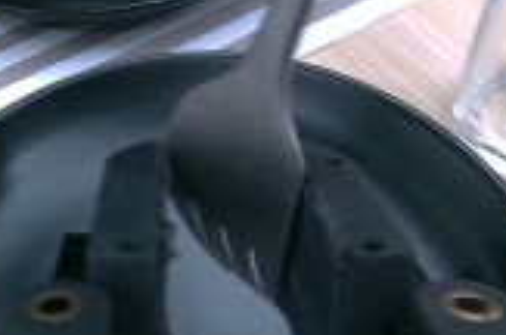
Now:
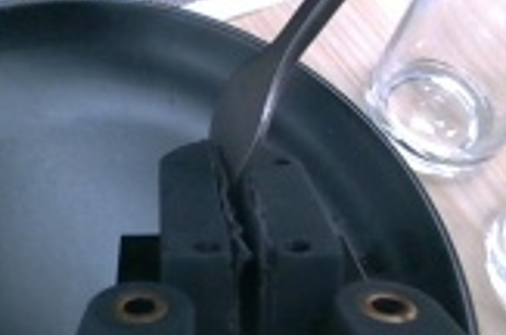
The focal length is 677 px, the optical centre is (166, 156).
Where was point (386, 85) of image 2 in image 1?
[476, 97]
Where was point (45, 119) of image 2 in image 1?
hidden
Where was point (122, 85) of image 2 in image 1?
hidden
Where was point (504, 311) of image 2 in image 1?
out of view
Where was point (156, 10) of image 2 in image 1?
[227, 58]
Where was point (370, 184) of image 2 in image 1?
[461, 199]
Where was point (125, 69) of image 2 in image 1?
hidden
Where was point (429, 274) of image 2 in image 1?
out of view
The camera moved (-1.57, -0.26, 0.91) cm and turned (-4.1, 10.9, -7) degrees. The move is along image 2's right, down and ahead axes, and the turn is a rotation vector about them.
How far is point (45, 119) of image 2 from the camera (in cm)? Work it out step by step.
In image 1: hidden, so can't triangulate
Estimated depth ~ 22.8 cm
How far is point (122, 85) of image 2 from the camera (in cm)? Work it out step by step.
In image 1: hidden, so can't triangulate
Estimated depth ~ 23.6 cm
